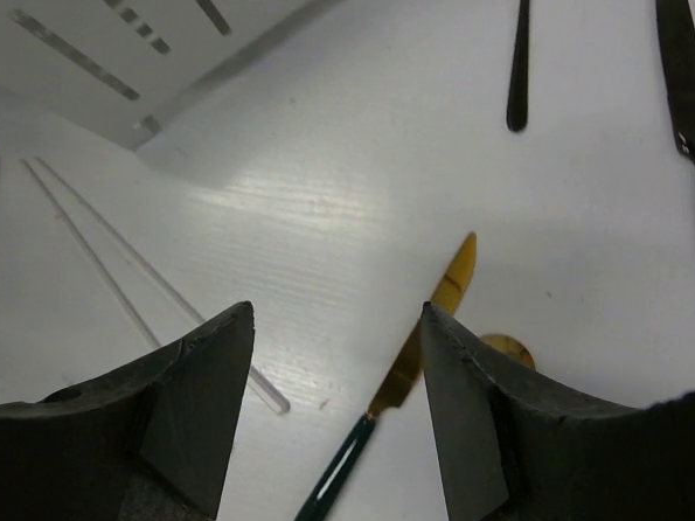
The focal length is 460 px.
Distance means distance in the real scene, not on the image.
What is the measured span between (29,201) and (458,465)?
322 millimetres

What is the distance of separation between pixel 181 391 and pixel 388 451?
0.189 m

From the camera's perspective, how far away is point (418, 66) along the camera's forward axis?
265 mm

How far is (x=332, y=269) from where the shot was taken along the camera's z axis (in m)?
0.265

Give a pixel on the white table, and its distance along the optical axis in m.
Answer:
[320, 157], 0.271 m

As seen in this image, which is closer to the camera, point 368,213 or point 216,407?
point 216,407

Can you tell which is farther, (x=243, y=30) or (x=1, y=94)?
(x=1, y=94)

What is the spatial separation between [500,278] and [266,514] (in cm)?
18.7

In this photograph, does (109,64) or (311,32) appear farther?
(311,32)

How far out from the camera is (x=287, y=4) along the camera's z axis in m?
0.250

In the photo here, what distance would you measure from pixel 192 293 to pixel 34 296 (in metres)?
0.111

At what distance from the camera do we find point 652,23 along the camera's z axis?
24.5 centimetres

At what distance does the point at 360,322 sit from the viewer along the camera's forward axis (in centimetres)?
26.0

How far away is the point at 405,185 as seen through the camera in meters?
0.261

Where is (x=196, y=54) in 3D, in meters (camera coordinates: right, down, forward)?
(-0.081, -0.111, 0.246)

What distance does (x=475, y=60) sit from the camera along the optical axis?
260 millimetres

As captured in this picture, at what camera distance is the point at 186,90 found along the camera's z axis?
0.945ft

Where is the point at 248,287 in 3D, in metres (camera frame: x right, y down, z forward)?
(-0.059, 0.016, 0.273)

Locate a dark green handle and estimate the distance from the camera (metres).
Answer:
(343,466), 0.252 metres

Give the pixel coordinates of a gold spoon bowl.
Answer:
(508, 349)
